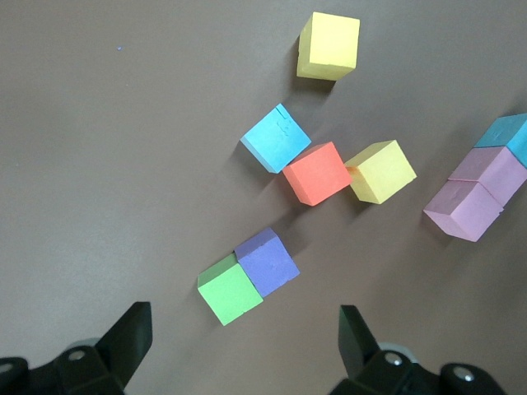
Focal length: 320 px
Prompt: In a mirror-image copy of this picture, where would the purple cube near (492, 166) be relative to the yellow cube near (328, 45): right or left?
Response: left

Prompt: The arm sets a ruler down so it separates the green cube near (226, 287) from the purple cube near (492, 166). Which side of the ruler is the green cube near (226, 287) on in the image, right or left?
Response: left

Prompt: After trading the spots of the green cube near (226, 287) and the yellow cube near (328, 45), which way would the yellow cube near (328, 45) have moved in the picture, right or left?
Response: left

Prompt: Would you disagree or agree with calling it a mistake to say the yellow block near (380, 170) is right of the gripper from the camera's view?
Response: disagree

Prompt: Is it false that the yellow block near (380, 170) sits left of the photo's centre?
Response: yes

